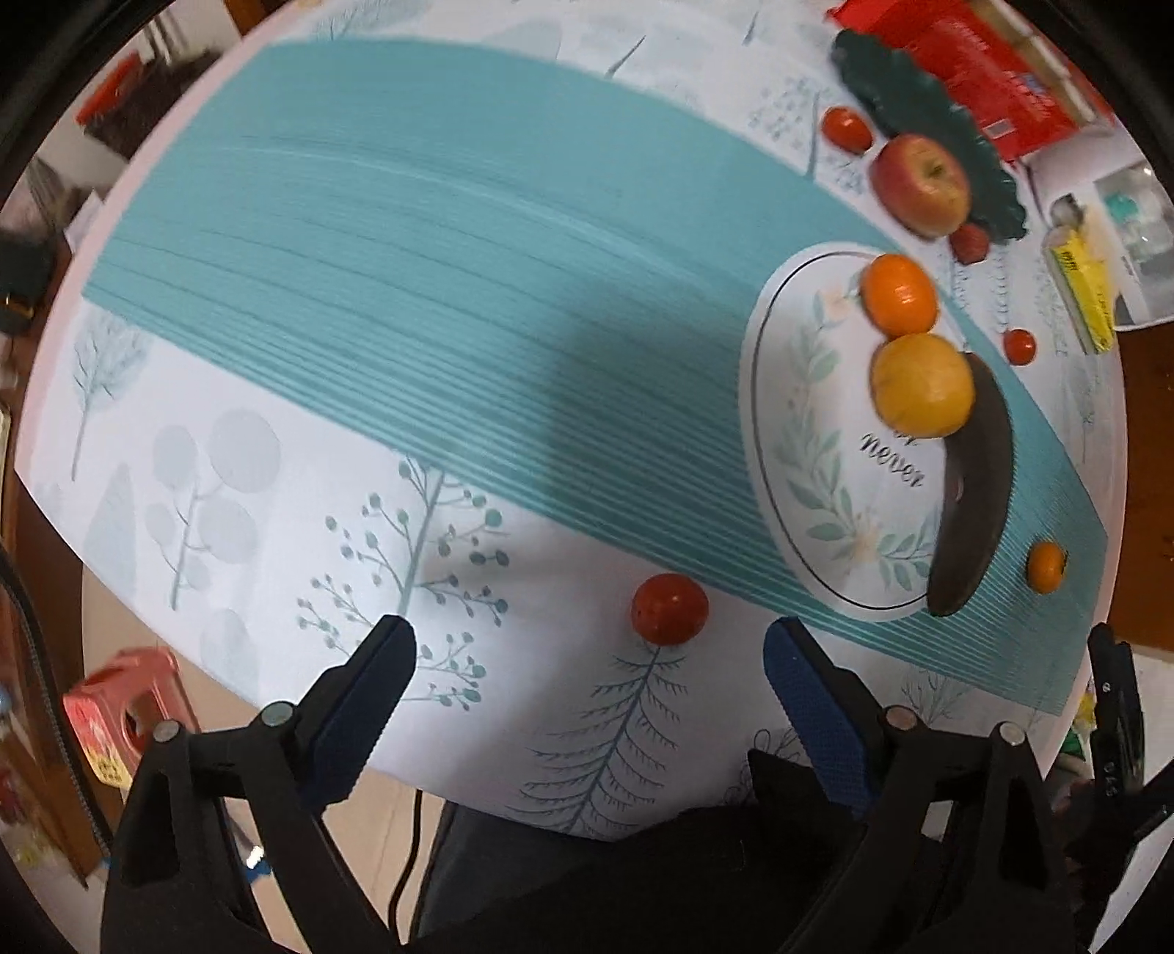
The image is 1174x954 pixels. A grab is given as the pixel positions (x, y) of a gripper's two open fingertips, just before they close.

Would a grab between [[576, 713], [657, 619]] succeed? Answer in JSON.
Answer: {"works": false, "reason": "finger_hits_object"}

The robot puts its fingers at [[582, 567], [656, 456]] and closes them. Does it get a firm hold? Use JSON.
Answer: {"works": false, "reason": "misses"}

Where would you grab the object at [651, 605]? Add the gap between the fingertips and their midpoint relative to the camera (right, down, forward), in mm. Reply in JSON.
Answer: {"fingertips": [[623, 655], [701, 554]], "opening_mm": 50, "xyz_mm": [31, 42, 172]}

